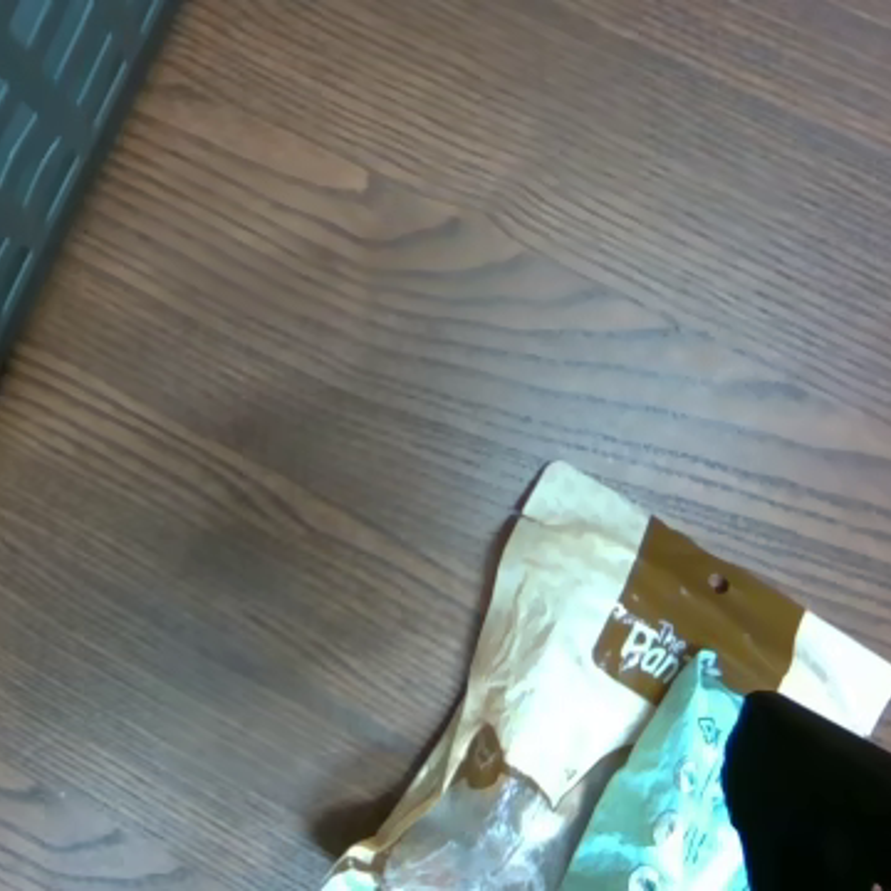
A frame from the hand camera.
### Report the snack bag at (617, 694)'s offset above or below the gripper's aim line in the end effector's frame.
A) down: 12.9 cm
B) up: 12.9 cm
A)

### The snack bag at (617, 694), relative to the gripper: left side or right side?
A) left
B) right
B)

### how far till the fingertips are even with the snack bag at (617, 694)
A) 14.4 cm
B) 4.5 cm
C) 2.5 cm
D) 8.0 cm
A)

